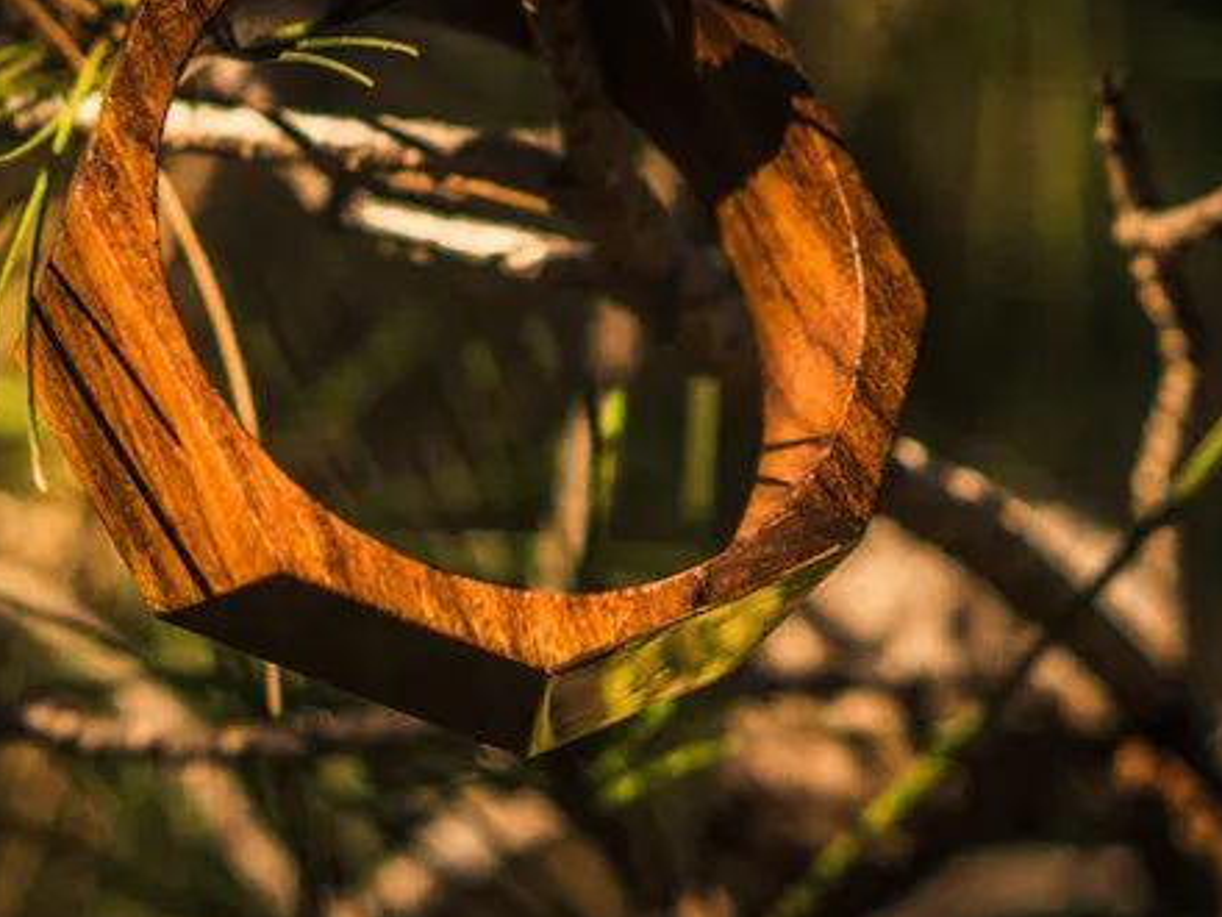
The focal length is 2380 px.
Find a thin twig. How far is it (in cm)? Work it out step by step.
Location: (1165, 282)
Endpoints: (1120, 93), (1176, 598)
Size in the image = sqrt((1176 - 1120)**2 + (598 - 93)**2) = 508 px
Real size ~ 6.3 cm
Depth = focal length * real size / size in the image = 2380 * 6.3 / 508 = 29.5 cm
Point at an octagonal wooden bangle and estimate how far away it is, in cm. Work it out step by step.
Location: (362, 584)
Endpoints: (87, 484), (870, 201)
Size in the image = sqrt((870 - 87)**2 + (484 - 201)**2) = 833 px
Real size ~ 7.9 cm
Depth = focal length * real size / size in the image = 2380 * 7.9 / 833 = 22.6 cm
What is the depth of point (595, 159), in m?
0.264
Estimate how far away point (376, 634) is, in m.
0.215
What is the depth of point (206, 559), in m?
0.215
